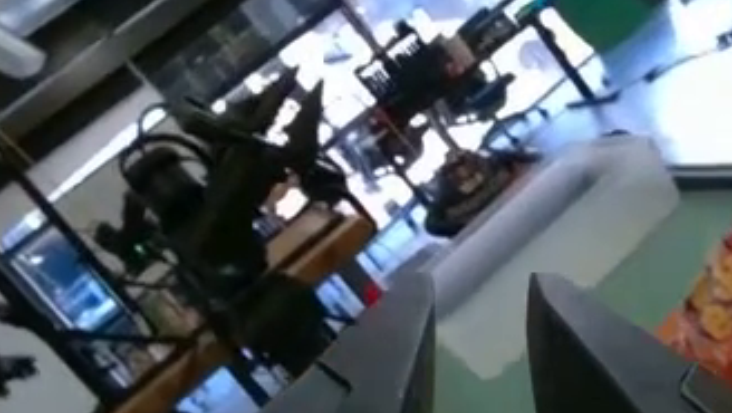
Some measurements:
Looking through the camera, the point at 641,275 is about 0.56 metres away.
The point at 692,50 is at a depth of 3.97 metres.
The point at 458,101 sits 3.89 metres from the camera.
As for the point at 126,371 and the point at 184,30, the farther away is the point at 184,30.
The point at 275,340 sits 0.75 metres from the camera.
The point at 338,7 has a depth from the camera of 4.42 metres.
